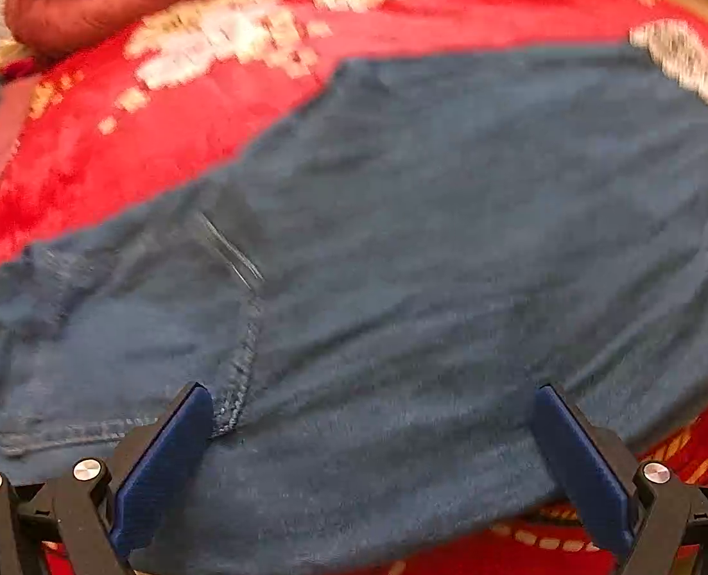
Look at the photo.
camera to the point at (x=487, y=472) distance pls around 3.7 inches
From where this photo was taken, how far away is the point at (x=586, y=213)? around 5.3 inches
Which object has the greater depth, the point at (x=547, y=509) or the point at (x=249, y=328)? the point at (x=249, y=328)
